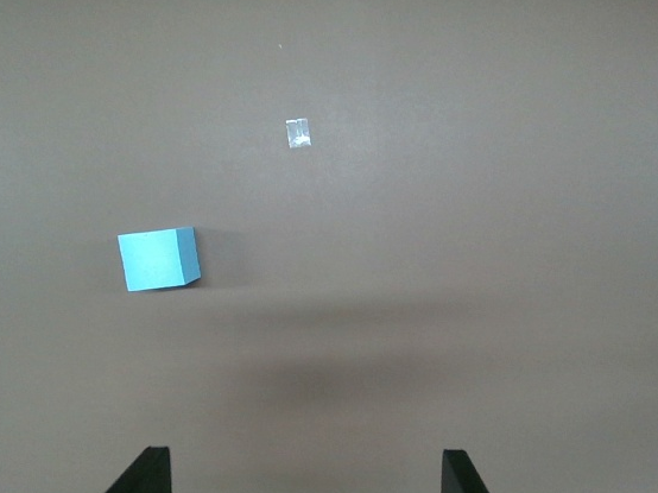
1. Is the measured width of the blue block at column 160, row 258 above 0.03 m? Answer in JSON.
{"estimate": true}
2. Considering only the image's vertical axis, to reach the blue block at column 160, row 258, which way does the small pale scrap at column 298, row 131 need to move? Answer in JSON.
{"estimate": "down"}
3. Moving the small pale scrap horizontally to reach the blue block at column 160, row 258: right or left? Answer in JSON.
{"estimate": "left"}
